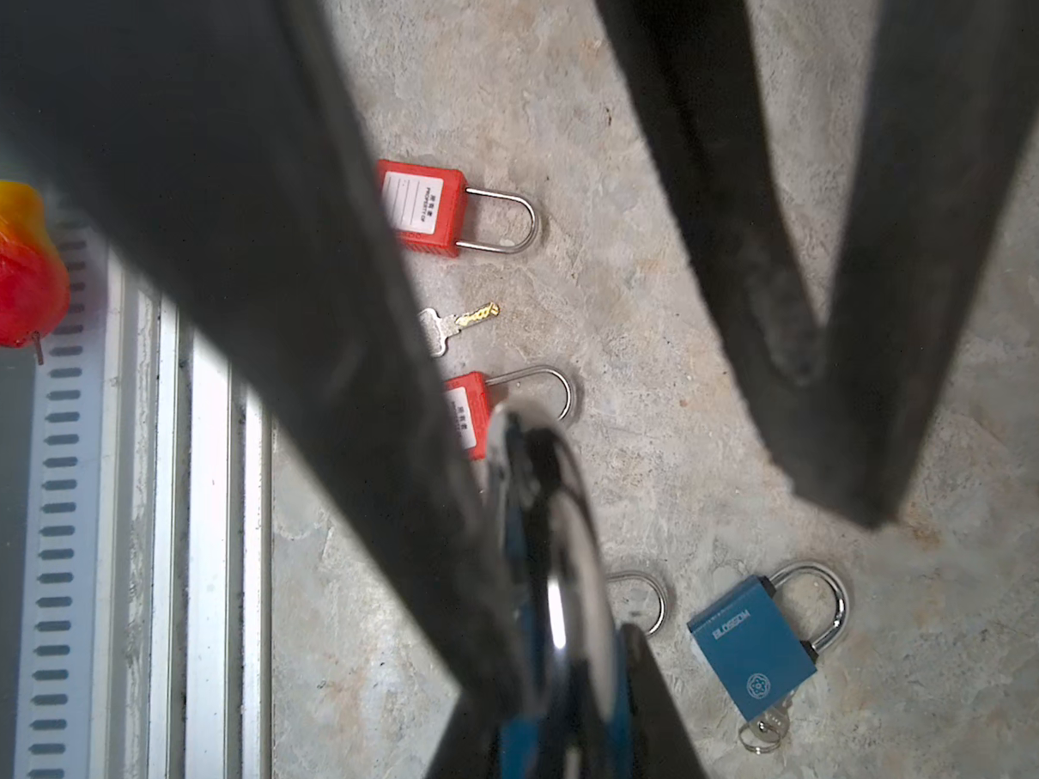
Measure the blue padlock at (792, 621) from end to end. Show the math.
Physical span ≈ 7.2 cm
Edge pixels: (716, 672), (844, 587)
Span in the image = sqrt((844 - 716)^2 + (672 - 587)^2) = 154 px
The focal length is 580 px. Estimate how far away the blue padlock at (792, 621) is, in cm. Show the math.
Depth = focal length * physical span / span in the image = 580 * 7.2 / 154 = 27.1 cm
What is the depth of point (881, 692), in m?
0.267
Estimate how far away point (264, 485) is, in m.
0.302
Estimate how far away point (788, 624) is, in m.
0.259
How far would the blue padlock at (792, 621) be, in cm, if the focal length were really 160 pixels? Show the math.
Depth = focal length * physical span / span in the image = 160 * 7.2 / 154 = 7.5 cm
